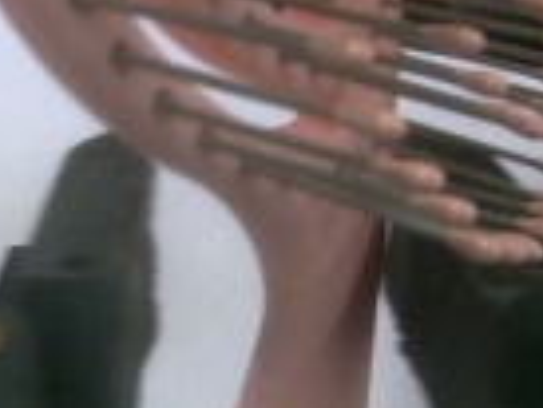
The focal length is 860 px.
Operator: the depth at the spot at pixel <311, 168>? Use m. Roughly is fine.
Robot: Looks like 0.08m.
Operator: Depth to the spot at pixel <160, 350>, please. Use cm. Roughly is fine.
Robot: I'd estimate 26cm.
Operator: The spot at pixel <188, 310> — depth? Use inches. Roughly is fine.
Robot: It's about 11in away.
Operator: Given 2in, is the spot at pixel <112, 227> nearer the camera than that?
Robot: no
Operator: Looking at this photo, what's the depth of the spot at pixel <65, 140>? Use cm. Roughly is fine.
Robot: 35cm from the camera.
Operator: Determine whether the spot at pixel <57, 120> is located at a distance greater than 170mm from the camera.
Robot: yes
